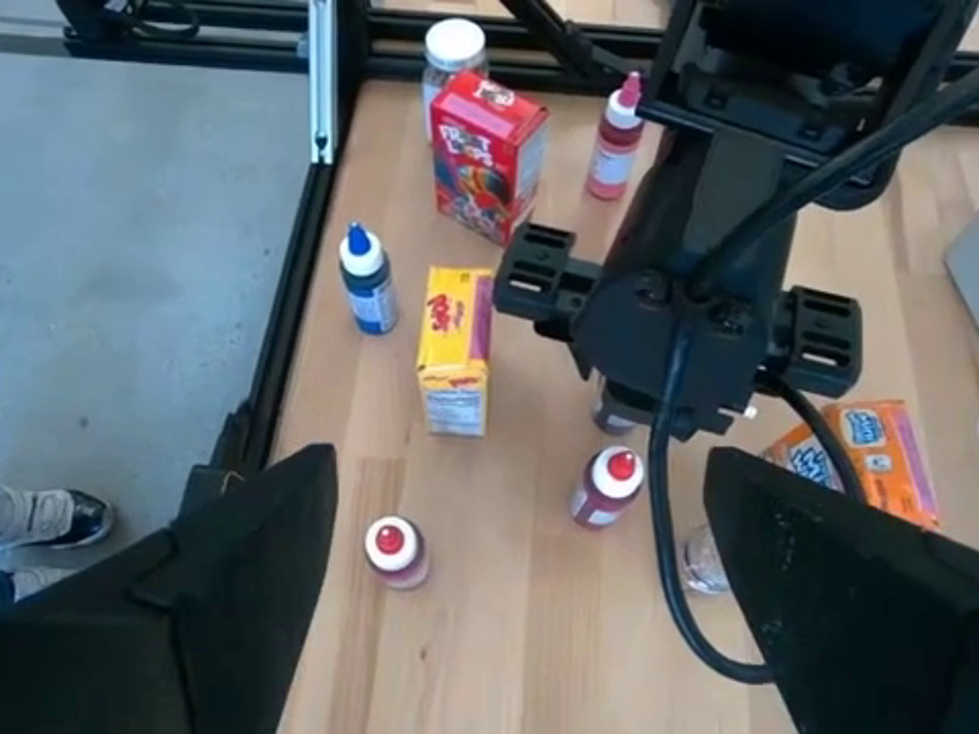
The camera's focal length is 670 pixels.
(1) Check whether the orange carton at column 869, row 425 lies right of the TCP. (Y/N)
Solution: Y
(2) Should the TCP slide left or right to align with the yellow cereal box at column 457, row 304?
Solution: left
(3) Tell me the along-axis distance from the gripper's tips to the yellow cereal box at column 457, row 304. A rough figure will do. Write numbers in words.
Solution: twenty-eight centimetres
